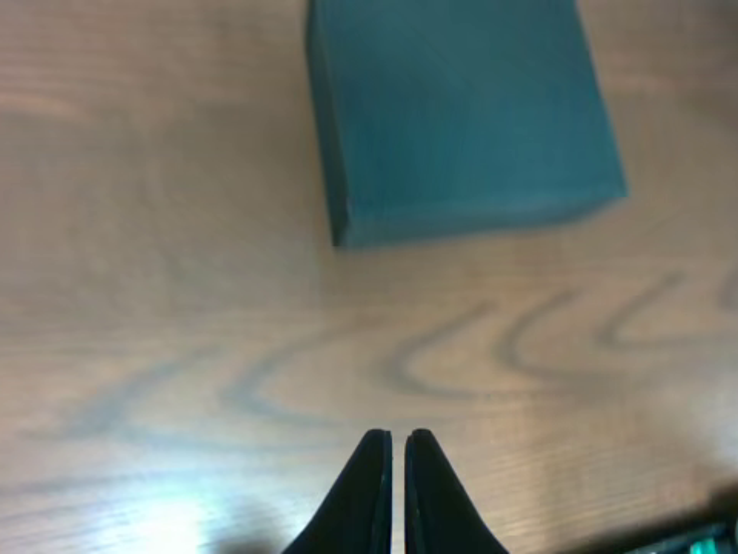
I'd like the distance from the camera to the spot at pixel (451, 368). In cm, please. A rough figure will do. The spot at pixel (451, 368) sits about 39 centimeters away.
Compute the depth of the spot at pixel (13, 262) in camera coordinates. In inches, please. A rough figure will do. Roughly 14 inches.
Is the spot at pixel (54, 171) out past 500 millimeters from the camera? No.
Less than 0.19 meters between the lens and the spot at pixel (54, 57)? No.
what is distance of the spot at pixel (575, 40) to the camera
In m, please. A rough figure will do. About 0.36 meters from the camera.
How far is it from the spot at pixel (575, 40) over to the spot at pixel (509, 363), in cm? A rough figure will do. It's about 25 centimeters.
